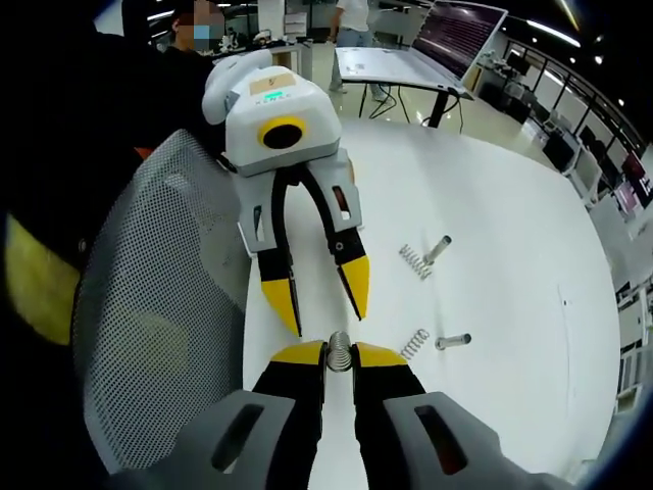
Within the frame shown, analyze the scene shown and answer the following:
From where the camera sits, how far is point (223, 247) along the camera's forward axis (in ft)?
0.811

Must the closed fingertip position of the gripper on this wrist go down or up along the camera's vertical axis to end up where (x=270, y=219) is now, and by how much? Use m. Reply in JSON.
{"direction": "up", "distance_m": 0.083}

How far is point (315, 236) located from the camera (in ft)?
0.946

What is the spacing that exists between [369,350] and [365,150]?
376 mm

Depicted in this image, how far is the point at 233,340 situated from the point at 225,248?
0.390 ft

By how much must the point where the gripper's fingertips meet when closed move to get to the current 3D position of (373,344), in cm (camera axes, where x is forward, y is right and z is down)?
(9.8, 4.0, 4.6)

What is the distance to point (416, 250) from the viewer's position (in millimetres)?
284

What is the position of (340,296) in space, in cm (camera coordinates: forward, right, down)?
(25.0, 0.6, 5.6)

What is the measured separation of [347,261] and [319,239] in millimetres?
137

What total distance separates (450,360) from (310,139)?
27.4cm

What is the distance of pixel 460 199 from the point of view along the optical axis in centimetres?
33.8

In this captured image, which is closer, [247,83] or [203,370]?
[247,83]

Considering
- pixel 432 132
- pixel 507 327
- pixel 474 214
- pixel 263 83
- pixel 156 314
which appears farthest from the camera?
pixel 432 132

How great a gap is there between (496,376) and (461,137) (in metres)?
0.558

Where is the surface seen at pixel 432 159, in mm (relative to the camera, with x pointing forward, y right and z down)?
(387, 200, -184)

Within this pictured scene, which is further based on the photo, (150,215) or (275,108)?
(150,215)

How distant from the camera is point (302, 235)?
289mm

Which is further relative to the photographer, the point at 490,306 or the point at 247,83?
the point at 490,306

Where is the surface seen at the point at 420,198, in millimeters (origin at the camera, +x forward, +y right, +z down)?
(331, 142, -83)

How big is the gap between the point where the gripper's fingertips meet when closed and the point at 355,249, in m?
0.069

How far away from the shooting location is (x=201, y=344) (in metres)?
0.189

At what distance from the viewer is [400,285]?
0.850 ft

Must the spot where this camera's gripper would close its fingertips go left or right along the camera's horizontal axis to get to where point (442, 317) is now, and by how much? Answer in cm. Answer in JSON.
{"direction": "right", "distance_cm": 13.1}

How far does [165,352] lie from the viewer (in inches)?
5.63

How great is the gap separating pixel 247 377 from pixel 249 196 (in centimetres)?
19.4

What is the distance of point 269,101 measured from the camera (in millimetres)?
87

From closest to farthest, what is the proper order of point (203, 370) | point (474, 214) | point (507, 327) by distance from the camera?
point (203, 370) < point (507, 327) < point (474, 214)
